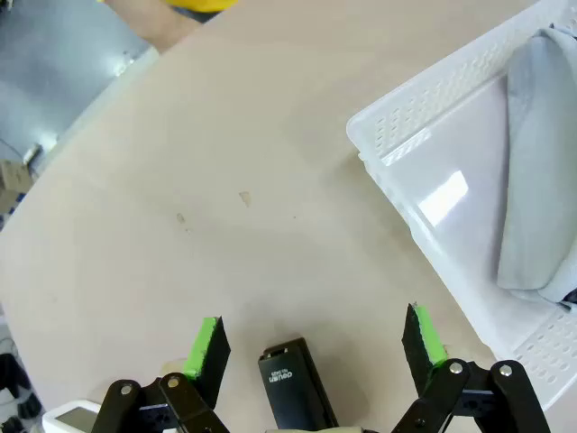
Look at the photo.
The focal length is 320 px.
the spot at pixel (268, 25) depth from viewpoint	272 millimeters
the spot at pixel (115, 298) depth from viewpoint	271 millimeters
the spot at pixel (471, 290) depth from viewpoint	220 millimeters
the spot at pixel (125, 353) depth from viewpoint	265 millimeters
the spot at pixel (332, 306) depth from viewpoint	240 millimeters
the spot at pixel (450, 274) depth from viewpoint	220 millimeters
